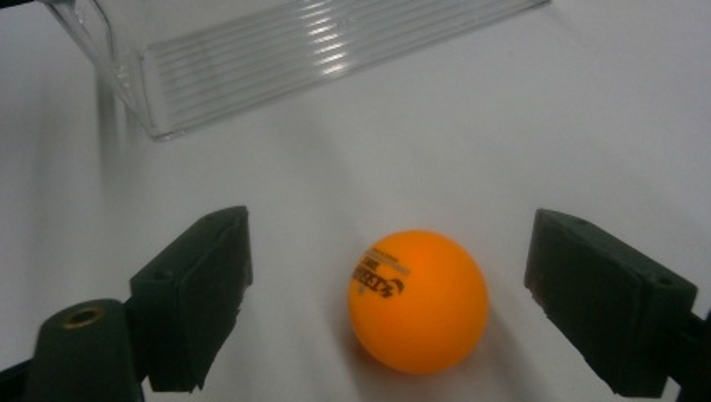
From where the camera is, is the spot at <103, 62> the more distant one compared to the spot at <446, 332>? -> yes
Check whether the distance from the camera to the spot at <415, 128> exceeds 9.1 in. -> no
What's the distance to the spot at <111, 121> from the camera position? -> Roughly 7.8 in from the viewpoint.
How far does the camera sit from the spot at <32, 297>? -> I'd say 5.6 in.
